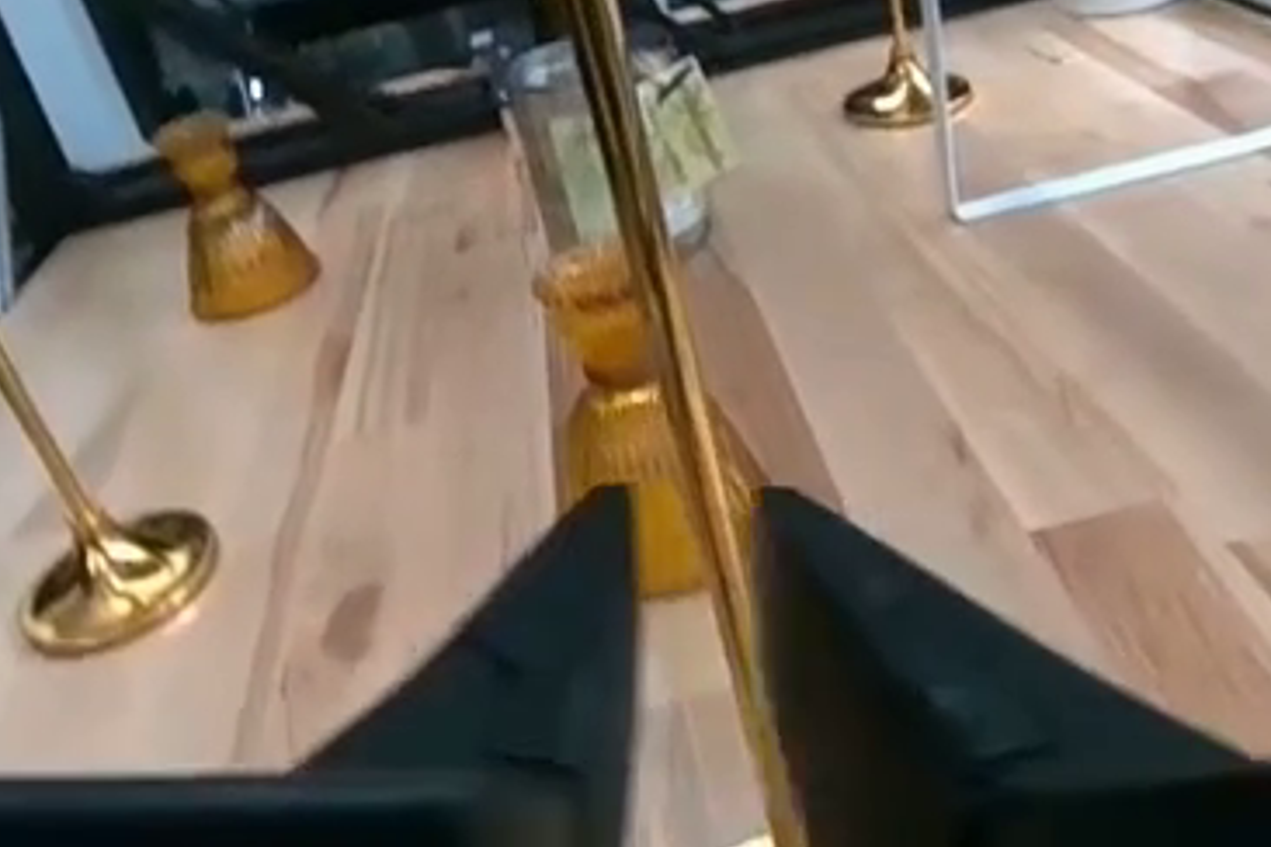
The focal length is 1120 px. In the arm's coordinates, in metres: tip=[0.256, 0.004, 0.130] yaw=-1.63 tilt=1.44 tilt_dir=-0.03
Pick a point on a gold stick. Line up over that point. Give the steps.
Gold stick: pixel (637, 227)
Where the gripper would land: below the picture
Offset right in the picture ≈ -0.003 m
Offset up in the picture ≈ 0.040 m
Picture right, in the arm's axes = (cos(yaw), sin(yaw)) = (cos(-1.63), sin(-1.63)) = (-0.059, -0.998)
Picture up, in the arm's axes = (-sin(yaw), cos(yaw)) = (0.998, -0.059)
Move = offset right × picture right + offset up × picture up = -0.003 × (-0.059, -0.998) + 0.040 × (0.998, -0.059) = (0.040, 0.001) m
New position = tip + move = (0.256, 0.004) + (0.040, 0.001) = (0.296, 0.005) m
Length of the move = √(0.040² + 0.001²) = 0.040 m
Lined up before the move (within 0.02 m)? 0.040 ≥ 0.02, so no
